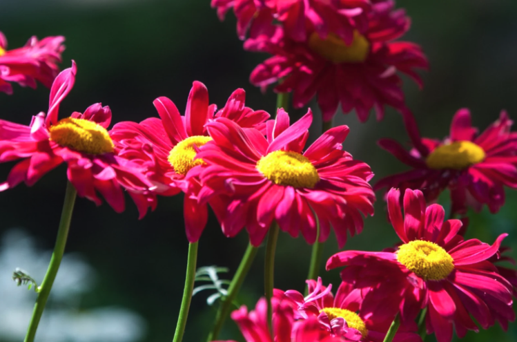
> How much greater is the camera distance to pixel 404,179 than to the green stem at 270,268?
A) 19.3 centimeters B) 4.6 centimeters C) 12.0 centimeters D) 7.4 centimeters
C
> Find the real distance, not the image one, between the bright pink daisy at 285,179 and the yellow disc floret at 81,136.
A) 7.1 centimeters B) 3.4 centimeters
A
> Let me know the depth of pixel 395,280.
A) 53.4 centimeters B) 31.5 centimeters C) 90.8 centimeters
B
> Next, the distance between the green stem at 270,268 and pixel 260,195. Give it in centimetres.
2.4 centimeters
> How far away from the viewer does the bright pink daisy at 285,179 sit?
A) 31.4 centimeters B) 17.4 centimeters
A
